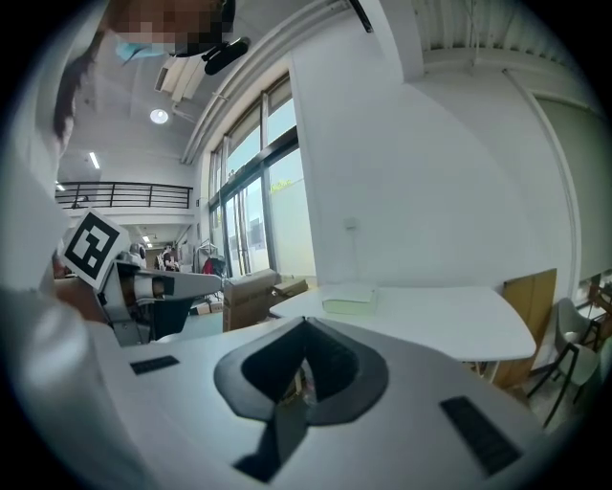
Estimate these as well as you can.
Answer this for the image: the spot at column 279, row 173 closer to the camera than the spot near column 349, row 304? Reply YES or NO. NO.
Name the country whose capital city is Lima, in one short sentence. Lima is the capital of Peru.
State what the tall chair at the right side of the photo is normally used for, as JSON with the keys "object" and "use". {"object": "chair", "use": "sitting on"}
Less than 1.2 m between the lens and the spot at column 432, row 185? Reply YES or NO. YES.
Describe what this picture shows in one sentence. A fisheye view from a gripper with dark jaws shows a bright, high-ceilinged room with a white table, tall windows, a brown box, and a person close by on the left whose face is blurred.
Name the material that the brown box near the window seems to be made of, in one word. Cardboard
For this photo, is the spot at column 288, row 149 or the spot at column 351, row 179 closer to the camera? Comparing the spot at column 288, row 149 and the spot at column 351, row 179, the smaller distance from the camera belongs to the spot at column 351, row 179.
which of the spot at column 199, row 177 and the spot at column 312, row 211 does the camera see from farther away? For the spot at column 199, row 177 versus the spot at column 312, row 211, the deeper object is the spot at column 199, row 177.
